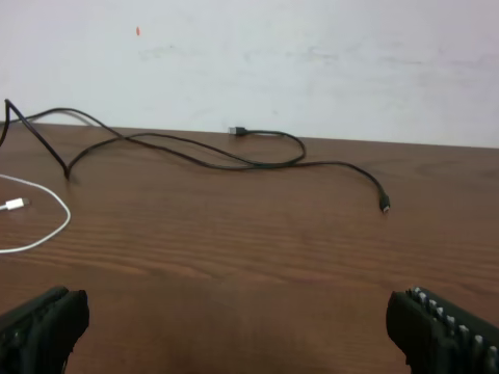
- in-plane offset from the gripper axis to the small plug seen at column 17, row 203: left 270 mm, down 123 mm
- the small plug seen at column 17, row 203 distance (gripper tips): 409 mm
